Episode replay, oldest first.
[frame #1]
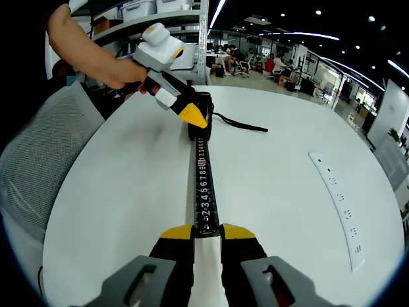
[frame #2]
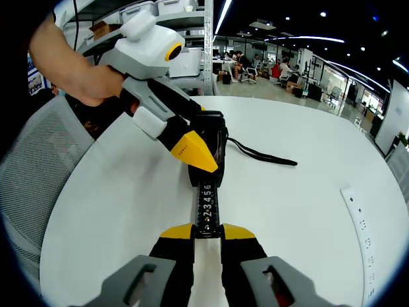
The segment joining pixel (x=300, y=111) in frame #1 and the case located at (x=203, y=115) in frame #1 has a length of 17 in.
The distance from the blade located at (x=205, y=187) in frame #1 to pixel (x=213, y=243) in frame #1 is 3 in.
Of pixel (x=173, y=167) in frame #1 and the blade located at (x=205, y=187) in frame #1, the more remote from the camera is pixel (x=173, y=167) in frame #1.
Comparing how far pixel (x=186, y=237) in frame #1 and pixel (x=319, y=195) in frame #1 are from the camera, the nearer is pixel (x=186, y=237) in frame #1.
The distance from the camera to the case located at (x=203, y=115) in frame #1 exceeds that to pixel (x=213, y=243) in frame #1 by 4 in.
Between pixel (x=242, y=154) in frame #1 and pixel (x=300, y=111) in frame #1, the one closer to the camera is pixel (x=242, y=154) in frame #1.
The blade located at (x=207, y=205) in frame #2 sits 5 in from the camera.
